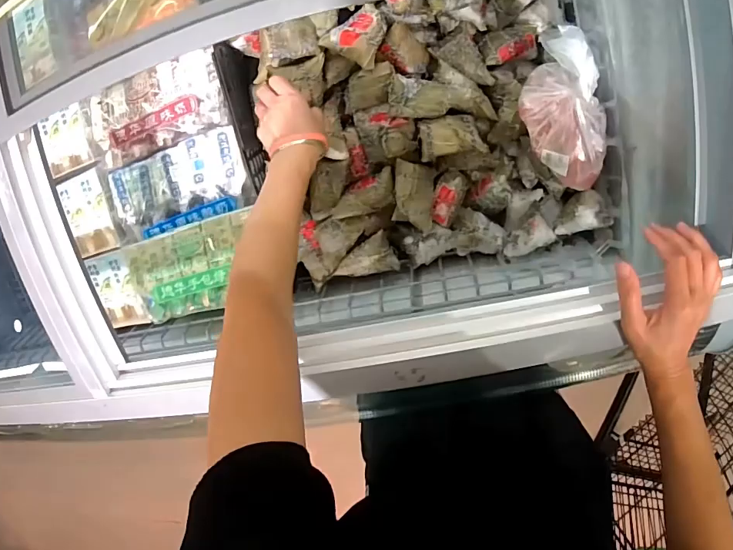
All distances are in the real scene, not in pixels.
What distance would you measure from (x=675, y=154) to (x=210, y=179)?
61.9 cm

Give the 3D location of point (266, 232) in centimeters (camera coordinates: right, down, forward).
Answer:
(-8.5, -3.6, 39.6)

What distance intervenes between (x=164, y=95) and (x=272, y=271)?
41.8 centimetres

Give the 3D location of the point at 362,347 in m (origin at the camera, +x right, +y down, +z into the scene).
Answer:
(-0.004, 0.063, 0.412)

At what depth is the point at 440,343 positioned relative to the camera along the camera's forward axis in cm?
40.3

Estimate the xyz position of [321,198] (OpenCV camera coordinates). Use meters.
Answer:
(-0.065, -0.108, 0.672)

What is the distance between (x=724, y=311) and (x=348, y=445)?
1.517 feet

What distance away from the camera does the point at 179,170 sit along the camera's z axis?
0.666 metres

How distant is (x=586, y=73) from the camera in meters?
0.453

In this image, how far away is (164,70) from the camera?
0.609 meters

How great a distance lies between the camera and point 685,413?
13.09 inches

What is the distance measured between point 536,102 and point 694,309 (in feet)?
1.088

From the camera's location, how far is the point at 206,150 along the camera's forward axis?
65.1 cm

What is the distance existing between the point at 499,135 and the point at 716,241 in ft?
1.113

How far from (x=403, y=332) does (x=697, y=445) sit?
284 mm

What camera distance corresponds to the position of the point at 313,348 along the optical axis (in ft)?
1.377

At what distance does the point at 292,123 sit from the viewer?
0.521 meters

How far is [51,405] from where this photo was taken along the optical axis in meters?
0.463
